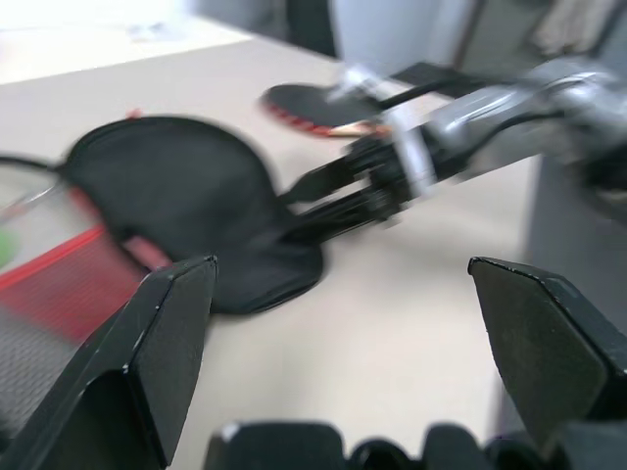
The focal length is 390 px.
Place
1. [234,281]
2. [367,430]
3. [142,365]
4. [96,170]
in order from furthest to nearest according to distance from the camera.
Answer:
[96,170] > [234,281] > [367,430] > [142,365]

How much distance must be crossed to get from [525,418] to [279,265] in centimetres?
22.1

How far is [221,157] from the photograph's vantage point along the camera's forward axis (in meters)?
0.381

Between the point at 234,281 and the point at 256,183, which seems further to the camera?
the point at 256,183

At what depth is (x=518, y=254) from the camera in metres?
0.356

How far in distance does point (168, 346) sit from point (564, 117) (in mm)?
291

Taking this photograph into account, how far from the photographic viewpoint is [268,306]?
0.855 ft

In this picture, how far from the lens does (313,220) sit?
1.011 ft

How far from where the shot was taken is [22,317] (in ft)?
0.710

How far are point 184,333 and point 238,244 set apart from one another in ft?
0.719

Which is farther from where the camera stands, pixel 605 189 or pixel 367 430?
pixel 605 189

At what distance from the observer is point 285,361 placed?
235 millimetres

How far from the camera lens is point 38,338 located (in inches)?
8.28

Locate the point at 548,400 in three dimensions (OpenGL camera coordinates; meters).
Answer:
(0.044, -0.030, -0.071)

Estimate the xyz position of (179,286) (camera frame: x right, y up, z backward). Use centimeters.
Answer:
(-2.7, -1.0, -7.8)

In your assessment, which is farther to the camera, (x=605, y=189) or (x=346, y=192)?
(x=346, y=192)

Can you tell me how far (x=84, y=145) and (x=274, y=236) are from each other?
20.3 cm

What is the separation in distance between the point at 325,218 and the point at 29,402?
0.211 meters

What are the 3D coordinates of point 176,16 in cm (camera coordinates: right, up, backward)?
(-28.9, 47.8, -82.5)

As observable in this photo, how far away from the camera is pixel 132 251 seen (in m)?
0.268

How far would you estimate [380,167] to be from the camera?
0.902 ft

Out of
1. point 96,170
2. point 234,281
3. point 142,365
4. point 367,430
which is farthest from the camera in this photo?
point 96,170

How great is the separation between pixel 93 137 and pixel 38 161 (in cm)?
5.5
